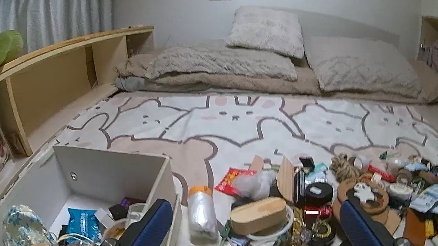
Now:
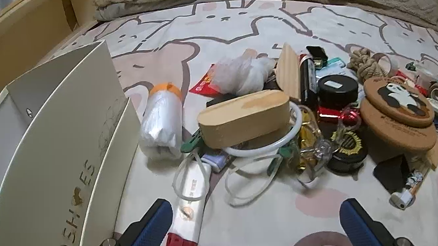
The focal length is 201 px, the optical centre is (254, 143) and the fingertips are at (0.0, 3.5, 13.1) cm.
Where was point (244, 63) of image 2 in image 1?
[258, 178]
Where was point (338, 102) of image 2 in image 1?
[318, 203]
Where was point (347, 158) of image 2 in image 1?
[321, 239]
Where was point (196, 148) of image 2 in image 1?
[228, 233]
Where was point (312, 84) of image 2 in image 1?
[301, 189]
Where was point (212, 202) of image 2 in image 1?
out of view
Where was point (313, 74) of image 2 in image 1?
[303, 181]
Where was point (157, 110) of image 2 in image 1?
[201, 207]
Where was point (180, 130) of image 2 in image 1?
[215, 221]
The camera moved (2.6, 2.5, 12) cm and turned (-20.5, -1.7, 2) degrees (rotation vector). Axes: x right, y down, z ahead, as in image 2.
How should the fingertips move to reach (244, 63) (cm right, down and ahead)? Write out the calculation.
In image 1: (258, 178)
Lens distortion: too large to triangulate
Estimated depth ≈ 19.8 cm
Right of the camera ≈ -1.0 cm
Down from the camera ≈ -8.3 cm
From the fingertips = (right, down, depth) − fingertips = (-1.0, -8.3, 19.8) − (0.0, 3.5, 13.1) = (-1.0, -11.8, 6.7) cm
Between the fingers? no
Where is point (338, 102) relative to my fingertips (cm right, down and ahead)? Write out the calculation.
In image 1: (318, 203)
Lens distortion: too large to triangulate
Estimated depth ≈ 19.7 cm
Right of the camera ≈ 9.0 cm
Down from the camera ≈ -4.3 cm
From the fingertips = (right, down, depth) − fingertips = (9.0, -4.3, 19.7) − (0.0, 3.5, 13.1) = (9.0, -7.8, 6.6) cm
Between the fingers? no
